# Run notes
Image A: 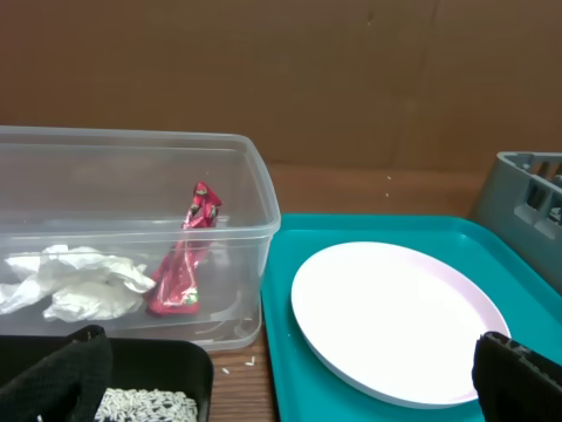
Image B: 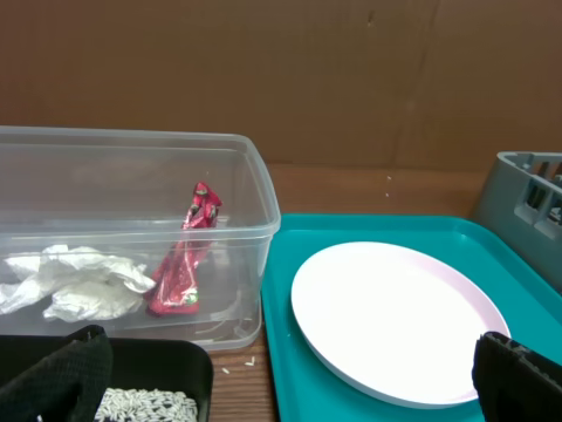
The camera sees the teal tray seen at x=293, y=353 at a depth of 30 centimetres.
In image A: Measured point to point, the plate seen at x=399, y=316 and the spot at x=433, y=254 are 13 centimetres apart.
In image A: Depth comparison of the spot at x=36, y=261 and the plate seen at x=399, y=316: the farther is the plate seen at x=399, y=316.
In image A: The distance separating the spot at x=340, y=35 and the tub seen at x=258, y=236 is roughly 40 centimetres.
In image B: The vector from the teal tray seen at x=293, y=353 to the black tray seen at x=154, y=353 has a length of 11 centimetres.
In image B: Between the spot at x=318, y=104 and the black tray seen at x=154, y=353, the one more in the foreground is the black tray seen at x=154, y=353.
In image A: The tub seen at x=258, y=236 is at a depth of 26 centimetres.
